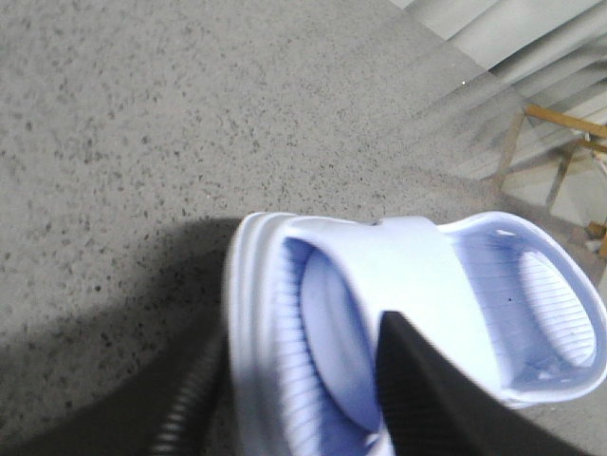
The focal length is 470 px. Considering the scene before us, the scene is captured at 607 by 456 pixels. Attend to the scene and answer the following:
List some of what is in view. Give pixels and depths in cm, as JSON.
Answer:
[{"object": "ribbed footbed", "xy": [296, 350], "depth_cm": 14.9}]

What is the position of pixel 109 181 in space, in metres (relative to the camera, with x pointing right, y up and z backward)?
(-0.071, 0.010, -0.171)

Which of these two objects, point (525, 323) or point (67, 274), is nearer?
point (67, 274)

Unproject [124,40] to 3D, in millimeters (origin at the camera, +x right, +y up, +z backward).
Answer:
(-78, 73, -205)

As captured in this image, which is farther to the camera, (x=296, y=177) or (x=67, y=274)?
(x=296, y=177)

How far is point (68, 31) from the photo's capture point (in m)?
0.18

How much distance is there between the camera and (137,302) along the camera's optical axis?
0.525 ft

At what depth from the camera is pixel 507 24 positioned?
669 mm

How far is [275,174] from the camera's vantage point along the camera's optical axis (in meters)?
0.24

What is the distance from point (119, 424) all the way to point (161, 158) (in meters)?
0.14

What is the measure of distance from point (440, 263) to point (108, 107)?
14.5 cm

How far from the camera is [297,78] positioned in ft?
1.00

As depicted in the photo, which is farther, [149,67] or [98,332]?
[149,67]

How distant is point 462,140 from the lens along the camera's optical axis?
0.51 metres

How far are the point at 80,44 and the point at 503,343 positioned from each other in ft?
0.77

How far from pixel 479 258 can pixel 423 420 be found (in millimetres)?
177

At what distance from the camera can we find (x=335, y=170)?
0.29 meters

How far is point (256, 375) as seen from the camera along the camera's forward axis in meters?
0.13
